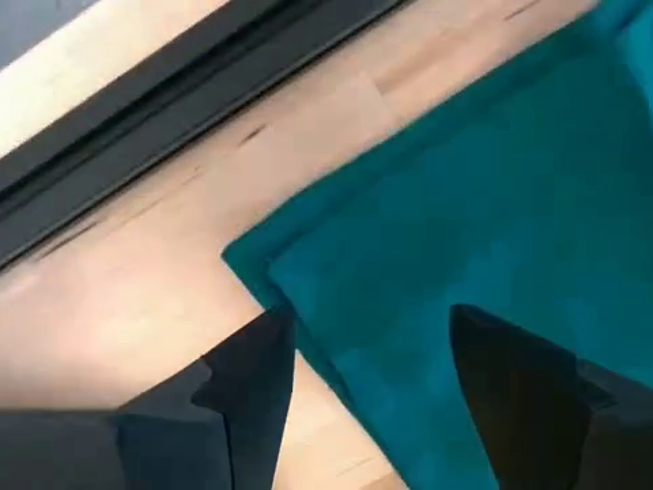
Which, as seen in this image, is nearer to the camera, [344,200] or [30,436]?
[30,436]

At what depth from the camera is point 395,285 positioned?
134 mm

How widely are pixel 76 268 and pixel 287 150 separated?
7.3 cm

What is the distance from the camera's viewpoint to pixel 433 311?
0.135m

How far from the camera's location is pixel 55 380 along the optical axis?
141mm

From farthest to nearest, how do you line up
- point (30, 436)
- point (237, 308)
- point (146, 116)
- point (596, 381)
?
point (237, 308) > point (146, 116) > point (596, 381) > point (30, 436)

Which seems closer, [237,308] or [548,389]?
[548,389]

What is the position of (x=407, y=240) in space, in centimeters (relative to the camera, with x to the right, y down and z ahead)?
(2.4, -0.1, 13.1)

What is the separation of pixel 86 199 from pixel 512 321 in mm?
129

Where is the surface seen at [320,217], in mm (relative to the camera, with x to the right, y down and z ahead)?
(-2, -8, 131)

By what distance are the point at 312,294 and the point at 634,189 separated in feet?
0.330

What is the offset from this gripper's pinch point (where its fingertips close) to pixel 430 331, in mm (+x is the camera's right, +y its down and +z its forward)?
(19, 7, 28)

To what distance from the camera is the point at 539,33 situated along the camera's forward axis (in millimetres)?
121

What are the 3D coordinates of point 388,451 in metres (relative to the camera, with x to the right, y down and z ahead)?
(0.021, 0.069, 0.146)

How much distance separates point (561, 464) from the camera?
2.47 inches

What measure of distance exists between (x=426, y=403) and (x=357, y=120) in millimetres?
92

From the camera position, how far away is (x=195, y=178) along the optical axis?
0.129 meters

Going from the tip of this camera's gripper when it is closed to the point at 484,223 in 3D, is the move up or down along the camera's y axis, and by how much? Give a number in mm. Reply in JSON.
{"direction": "up", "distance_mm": 26}

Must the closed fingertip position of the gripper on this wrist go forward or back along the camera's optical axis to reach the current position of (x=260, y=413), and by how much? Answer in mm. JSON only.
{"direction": "back", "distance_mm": 37}

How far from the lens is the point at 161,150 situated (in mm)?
119

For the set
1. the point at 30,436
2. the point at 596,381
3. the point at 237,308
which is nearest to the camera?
the point at 30,436

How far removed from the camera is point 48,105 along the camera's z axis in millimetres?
122

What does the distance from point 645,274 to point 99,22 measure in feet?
0.566

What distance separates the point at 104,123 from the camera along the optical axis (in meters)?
0.114

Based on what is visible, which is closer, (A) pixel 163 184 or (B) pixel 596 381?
(B) pixel 596 381

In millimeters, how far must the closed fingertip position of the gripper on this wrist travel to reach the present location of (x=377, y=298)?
26

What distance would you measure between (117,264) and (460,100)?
0.112 meters
